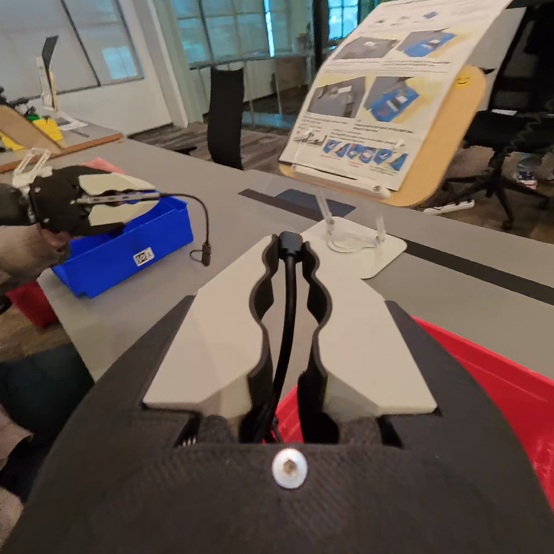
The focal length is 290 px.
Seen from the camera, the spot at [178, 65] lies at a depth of 472 centimetres.
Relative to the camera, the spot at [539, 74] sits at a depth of 157 centimetres.
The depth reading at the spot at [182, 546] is 4 centimetres.
